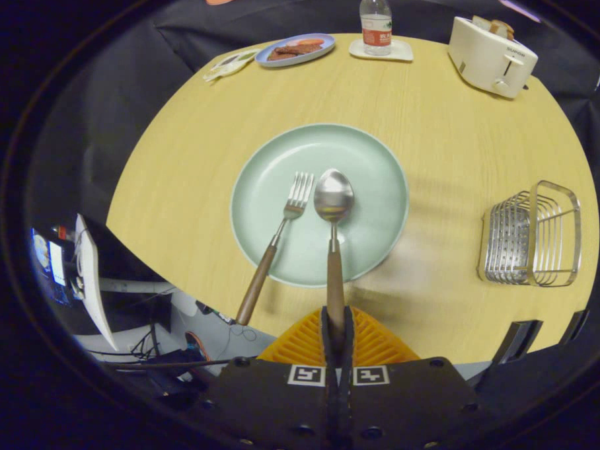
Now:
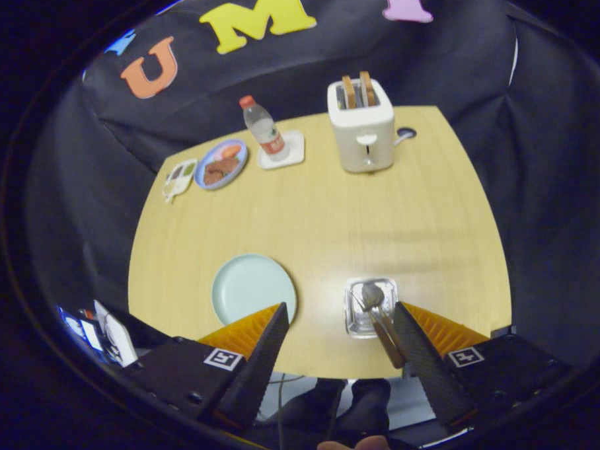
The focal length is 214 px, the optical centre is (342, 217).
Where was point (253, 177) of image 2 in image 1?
[340, 62]
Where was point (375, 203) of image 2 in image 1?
[502, 123]
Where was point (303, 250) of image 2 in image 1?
[416, 142]
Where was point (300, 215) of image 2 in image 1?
[412, 104]
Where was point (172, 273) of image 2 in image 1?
[178, 161]
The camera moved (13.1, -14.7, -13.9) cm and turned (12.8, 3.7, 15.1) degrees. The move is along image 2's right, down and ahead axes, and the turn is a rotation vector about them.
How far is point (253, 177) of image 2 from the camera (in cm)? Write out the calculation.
Match in image 1: (340, 62)
Lens distortion: too large to triangulate
Depth by eye ≈ 53.1 cm
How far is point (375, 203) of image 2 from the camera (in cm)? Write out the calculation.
Match in image 1: (502, 123)
Lens distortion: too large to triangulate
Depth by eye ≈ 43.3 cm
